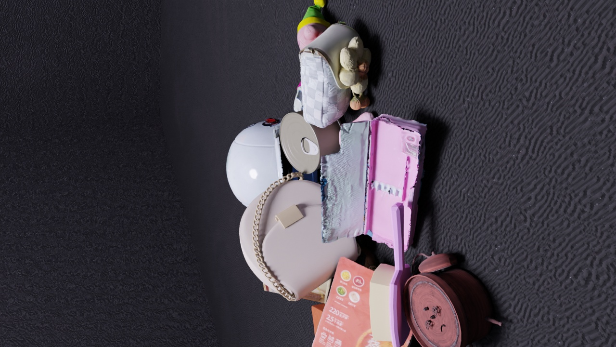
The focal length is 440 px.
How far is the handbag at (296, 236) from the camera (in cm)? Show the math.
Edges: (260, 194), (325, 282)
True span ≈ 21.4 cm
Span in pixels = √((325 − 260)² + (282 − 194)²) = 109 px
Depth = focal length × true span ÷ span in pixels = 440 × 21.4 ÷ 109 = 86.4 cm
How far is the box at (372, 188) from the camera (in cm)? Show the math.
Edges: (390, 115), (390, 248)
True span ≈ 21.0 cm
Span in pixels = 248 − 115 = 133 px
Depth = focal length × true span ÷ span in pixels = 440 × 21.0 ÷ 133 = 69.5 cm
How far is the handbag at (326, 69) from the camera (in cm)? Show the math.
Edges: (334, 23), (320, 128)
True span ≈ 18.7 cm
Span in pixels = √((334 − 320)² + (128 − 23)²) = 106 px
Depth = focal length × true span ÷ span in pixels = 440 × 18.7 ÷ 106 = 77.6 cm
